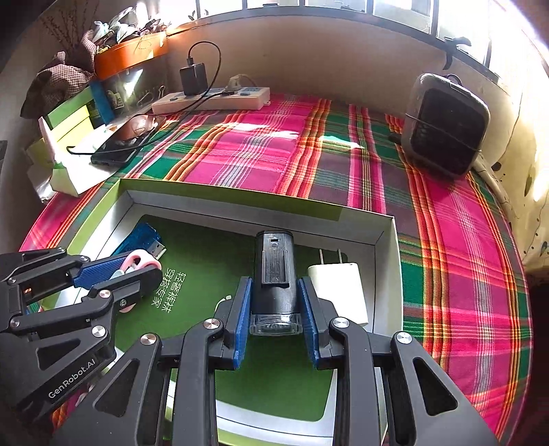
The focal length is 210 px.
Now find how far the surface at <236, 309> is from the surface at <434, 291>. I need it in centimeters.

15.2cm.

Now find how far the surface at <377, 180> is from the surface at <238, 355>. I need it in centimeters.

21.4cm.

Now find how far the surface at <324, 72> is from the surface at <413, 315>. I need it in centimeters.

45.5cm.

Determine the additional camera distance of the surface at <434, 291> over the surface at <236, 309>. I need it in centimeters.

3.9cm.

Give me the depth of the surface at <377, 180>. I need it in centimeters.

20.7cm.

